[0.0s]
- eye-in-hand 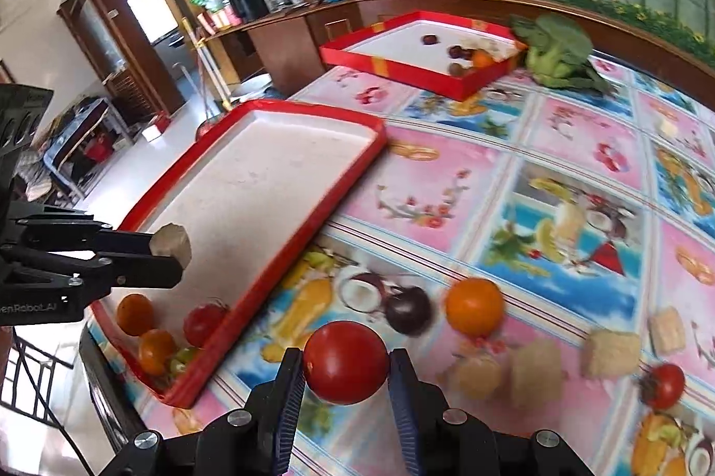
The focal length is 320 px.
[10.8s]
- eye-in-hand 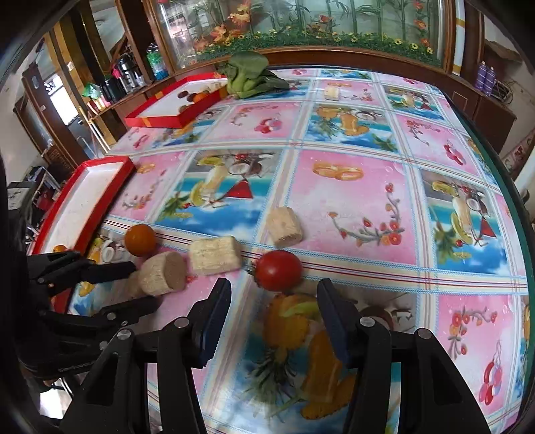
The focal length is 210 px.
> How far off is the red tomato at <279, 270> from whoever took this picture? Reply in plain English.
Close to 131 mm.
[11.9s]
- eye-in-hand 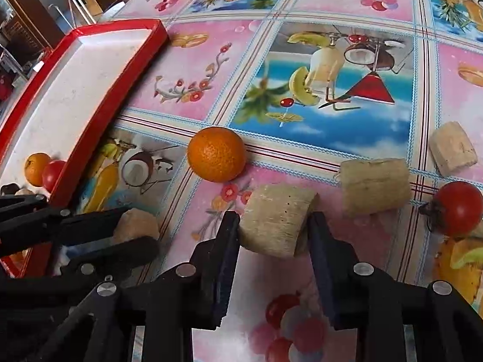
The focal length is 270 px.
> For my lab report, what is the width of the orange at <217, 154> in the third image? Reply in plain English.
My estimate is 36 mm.
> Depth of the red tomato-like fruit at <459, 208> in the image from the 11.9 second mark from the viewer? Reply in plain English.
The depth is 105 mm.
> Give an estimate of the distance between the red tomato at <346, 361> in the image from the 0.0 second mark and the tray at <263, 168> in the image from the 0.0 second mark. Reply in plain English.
Around 259 mm, point to point.
